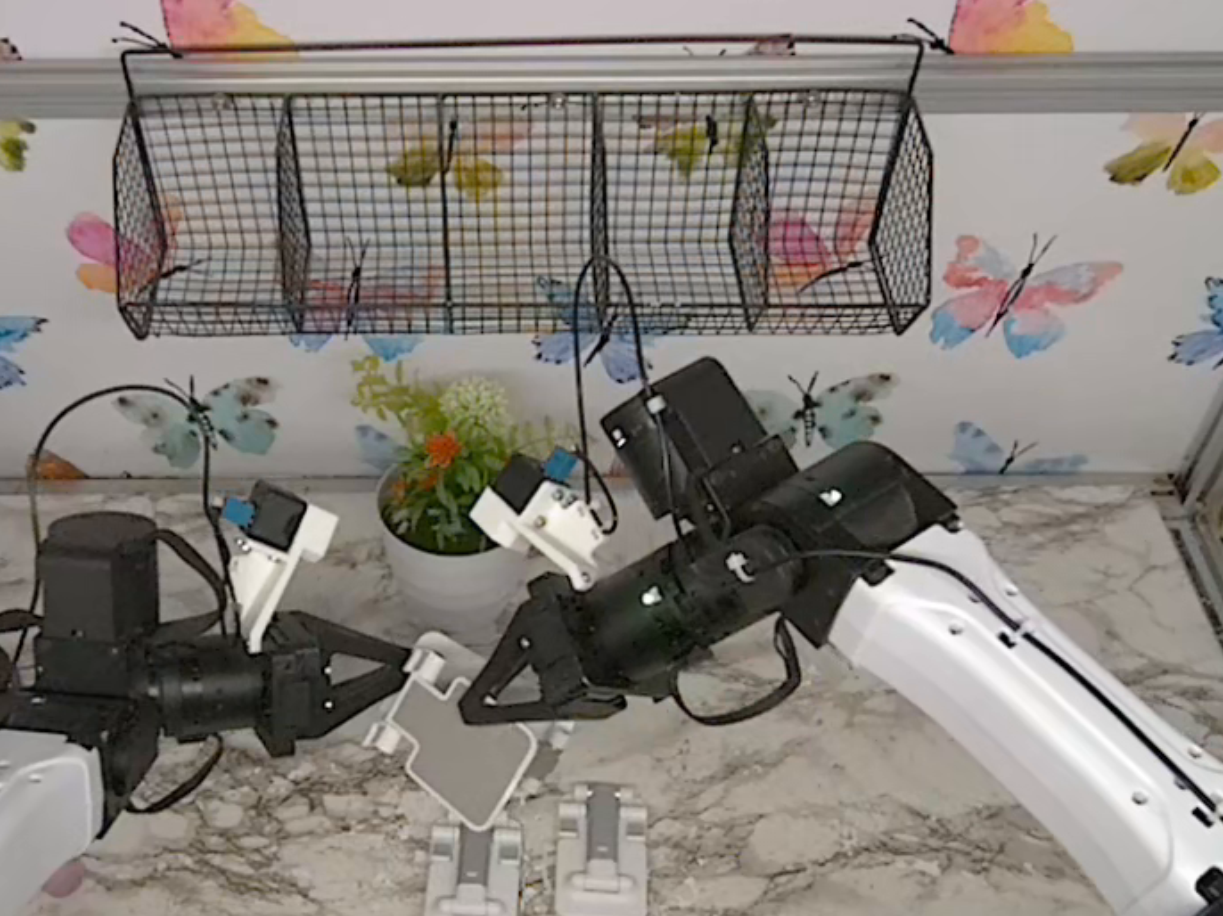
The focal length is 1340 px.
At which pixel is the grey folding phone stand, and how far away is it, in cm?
(603, 838), 98.0 cm
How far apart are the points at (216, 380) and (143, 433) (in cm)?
9.5
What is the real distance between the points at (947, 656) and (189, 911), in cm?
61.8
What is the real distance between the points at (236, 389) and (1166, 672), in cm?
82.6
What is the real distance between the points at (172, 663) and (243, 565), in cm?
6.8
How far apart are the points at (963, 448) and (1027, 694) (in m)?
0.779
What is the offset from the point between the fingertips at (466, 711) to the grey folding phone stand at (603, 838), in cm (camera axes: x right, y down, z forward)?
9.5, 10.9, 22.8
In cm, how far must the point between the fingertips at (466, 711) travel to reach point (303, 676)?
9.3
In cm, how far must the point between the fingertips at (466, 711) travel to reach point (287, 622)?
12.0
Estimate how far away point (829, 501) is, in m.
0.578
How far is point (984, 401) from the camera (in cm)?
118.9
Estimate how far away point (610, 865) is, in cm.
96.2
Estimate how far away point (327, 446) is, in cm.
124.6
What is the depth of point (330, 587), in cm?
116.3
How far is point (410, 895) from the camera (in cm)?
97.6
